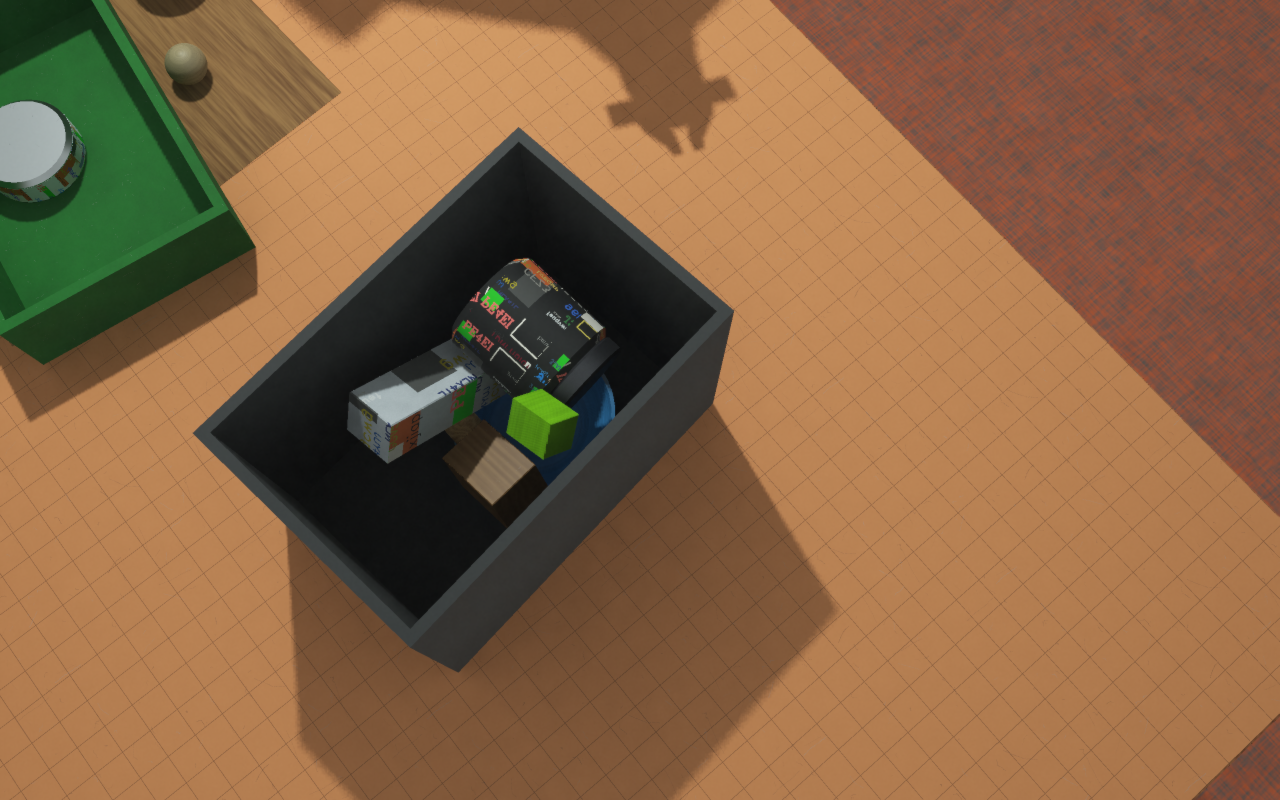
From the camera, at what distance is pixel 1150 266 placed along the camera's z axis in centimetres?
200.6

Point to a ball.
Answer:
(186,64)

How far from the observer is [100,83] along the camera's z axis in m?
1.106

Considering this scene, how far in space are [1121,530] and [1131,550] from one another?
18mm

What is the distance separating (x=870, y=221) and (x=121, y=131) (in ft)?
2.188

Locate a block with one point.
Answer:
[542, 423]

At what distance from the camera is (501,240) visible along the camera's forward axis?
3.126ft

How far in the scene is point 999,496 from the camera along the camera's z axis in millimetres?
1008

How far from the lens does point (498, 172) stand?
0.861 meters

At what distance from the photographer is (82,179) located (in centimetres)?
107.9

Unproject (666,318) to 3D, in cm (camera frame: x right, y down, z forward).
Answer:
(2.0, -6.0, 91.3)

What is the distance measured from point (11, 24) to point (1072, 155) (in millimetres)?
1609

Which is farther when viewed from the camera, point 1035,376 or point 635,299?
point 1035,376

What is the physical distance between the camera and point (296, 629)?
0.974m

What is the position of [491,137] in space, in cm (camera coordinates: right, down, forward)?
(-13.2, -23.4, 109.7)

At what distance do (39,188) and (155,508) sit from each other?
0.297 metres

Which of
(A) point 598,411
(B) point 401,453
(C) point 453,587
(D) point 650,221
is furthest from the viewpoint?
(D) point 650,221

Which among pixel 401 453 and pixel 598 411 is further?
pixel 598 411

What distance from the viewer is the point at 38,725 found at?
3.122ft
